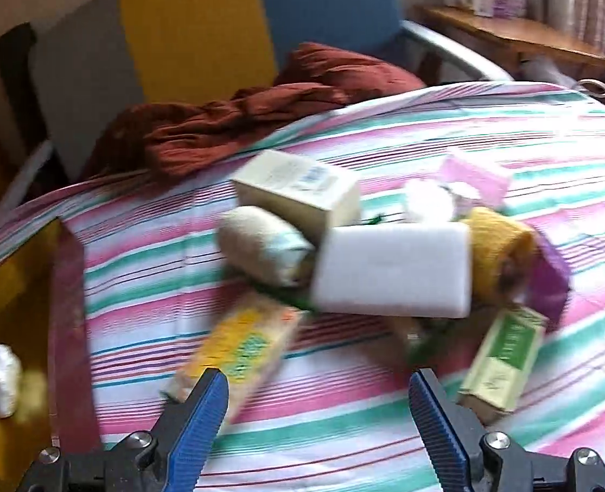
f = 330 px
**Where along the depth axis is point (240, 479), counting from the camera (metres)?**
0.158

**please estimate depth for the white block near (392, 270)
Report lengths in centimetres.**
19.2

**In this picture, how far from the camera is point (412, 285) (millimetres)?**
182

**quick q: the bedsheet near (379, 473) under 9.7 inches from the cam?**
yes

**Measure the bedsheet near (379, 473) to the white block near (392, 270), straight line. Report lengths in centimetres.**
11.9

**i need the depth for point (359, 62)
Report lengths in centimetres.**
58.1

